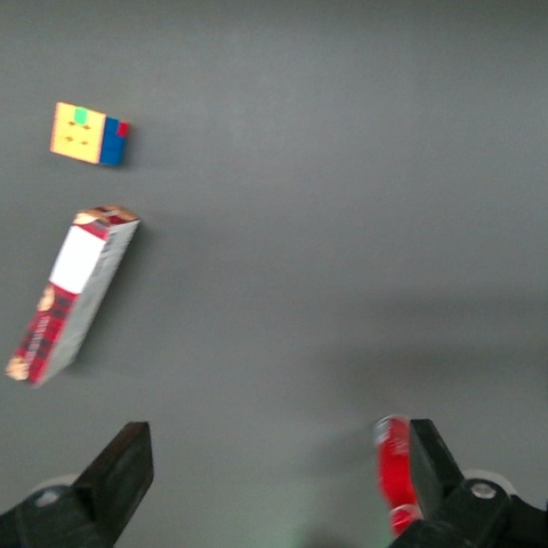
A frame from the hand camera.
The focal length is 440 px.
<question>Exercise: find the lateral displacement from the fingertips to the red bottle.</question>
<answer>right 4.3 in</answer>
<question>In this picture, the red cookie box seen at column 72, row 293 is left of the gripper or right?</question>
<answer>left</answer>
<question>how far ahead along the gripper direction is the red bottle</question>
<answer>~11.3 in</answer>
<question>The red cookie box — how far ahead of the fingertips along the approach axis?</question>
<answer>~14.0 in</answer>
